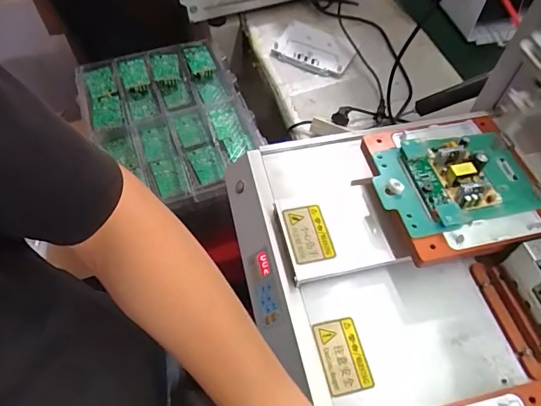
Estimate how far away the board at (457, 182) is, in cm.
51.8
